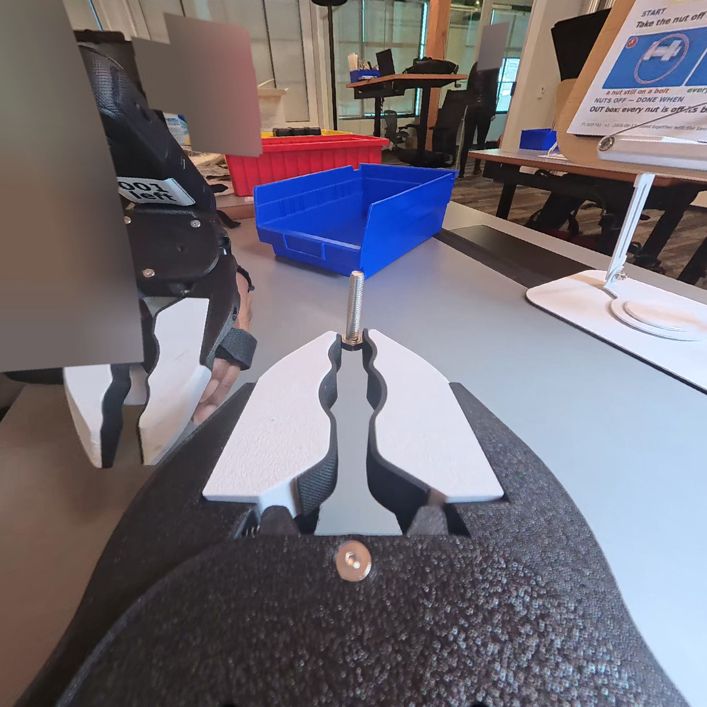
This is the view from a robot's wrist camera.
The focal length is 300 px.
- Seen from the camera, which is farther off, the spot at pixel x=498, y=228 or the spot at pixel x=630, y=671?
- the spot at pixel x=498, y=228
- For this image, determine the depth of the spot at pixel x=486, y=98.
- 404.4 centimeters
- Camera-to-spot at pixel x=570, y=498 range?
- 6.3 centimeters
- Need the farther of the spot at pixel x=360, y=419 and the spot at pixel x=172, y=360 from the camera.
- the spot at pixel x=360, y=419
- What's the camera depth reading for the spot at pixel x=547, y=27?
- 359.2 centimeters
